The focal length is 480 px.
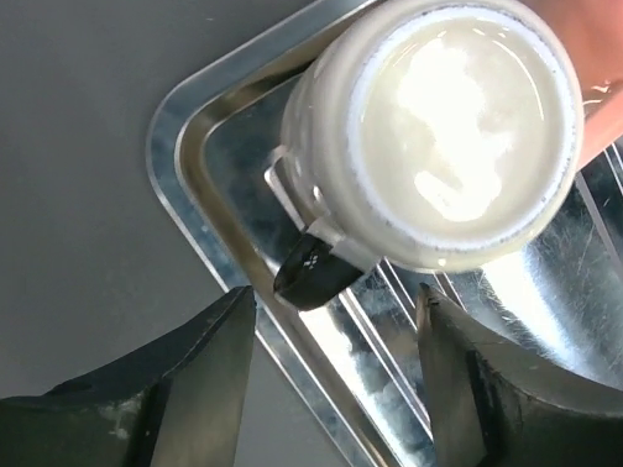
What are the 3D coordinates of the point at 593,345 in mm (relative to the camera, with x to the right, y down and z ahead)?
(153, 60, 253)

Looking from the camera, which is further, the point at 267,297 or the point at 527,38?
the point at 267,297

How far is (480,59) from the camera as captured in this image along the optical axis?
0.130 metres

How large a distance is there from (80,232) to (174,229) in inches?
1.52

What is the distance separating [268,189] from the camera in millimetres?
214

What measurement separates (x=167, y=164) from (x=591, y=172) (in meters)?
0.202

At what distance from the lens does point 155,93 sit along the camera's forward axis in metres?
0.201

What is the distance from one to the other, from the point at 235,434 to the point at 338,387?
0.114m

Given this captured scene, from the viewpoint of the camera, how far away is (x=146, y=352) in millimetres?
95

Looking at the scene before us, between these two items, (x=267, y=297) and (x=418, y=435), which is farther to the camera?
(x=418, y=435)

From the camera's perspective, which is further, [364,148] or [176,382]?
[364,148]

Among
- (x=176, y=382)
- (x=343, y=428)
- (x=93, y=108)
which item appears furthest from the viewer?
(x=343, y=428)

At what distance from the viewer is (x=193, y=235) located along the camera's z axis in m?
0.204

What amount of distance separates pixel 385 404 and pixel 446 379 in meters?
0.142

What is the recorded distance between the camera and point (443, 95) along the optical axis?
0.426 feet

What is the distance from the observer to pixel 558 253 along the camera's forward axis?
0.787ft

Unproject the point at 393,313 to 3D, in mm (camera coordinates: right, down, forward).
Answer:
(40, 39, 232)

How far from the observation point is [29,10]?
190mm

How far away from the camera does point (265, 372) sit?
0.228 m

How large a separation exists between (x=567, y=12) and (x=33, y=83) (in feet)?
0.648

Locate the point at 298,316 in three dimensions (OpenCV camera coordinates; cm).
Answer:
(-0.6, 3.9, 22.5)

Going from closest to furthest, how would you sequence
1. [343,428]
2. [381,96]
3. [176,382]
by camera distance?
[176,382] < [381,96] < [343,428]

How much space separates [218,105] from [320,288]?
91 millimetres
